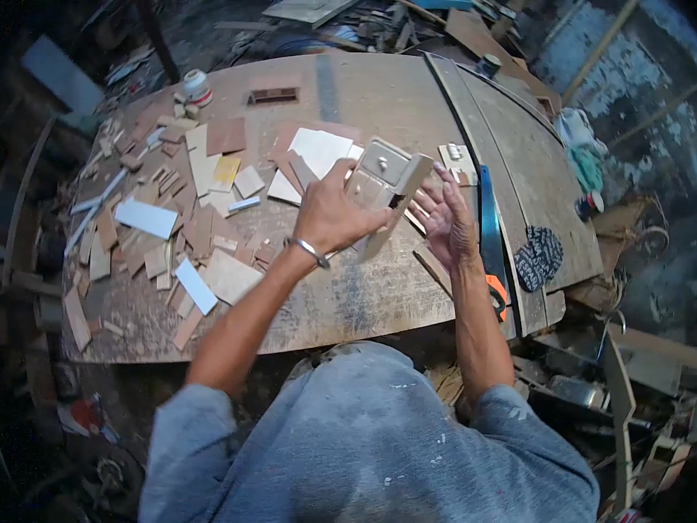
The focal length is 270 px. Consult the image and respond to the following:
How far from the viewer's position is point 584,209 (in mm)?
939

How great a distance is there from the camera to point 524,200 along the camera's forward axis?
87.8cm

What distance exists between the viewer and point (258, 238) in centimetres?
73.8

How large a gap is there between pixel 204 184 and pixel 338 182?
0.65 m

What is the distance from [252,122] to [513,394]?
1057 mm

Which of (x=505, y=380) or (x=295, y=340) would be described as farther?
(x=295, y=340)

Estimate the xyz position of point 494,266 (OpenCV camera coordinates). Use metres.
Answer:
(0.477, 0.014, 0.784)

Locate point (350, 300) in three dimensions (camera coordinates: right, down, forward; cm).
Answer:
(0.5, 10.6, 73.2)

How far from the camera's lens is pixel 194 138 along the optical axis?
78.1cm

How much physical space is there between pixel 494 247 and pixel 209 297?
0.88 meters

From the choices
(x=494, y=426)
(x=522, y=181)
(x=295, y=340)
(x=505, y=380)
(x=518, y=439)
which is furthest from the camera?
(x=522, y=181)

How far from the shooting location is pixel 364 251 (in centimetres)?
36.8

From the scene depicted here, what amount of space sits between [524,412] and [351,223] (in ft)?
1.07

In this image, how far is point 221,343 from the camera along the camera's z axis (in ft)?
0.90

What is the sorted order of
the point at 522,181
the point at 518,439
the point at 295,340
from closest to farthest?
the point at 518,439 < the point at 295,340 < the point at 522,181

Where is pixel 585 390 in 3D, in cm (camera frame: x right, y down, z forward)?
(110.2, 59.7, 76.4)

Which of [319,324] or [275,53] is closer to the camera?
[319,324]

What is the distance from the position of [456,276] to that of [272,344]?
0.51 metres

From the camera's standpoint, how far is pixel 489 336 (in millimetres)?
357

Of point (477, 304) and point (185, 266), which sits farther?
point (185, 266)

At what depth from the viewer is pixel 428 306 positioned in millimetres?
747

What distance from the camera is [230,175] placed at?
2.490 ft

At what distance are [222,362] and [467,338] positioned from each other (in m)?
0.35
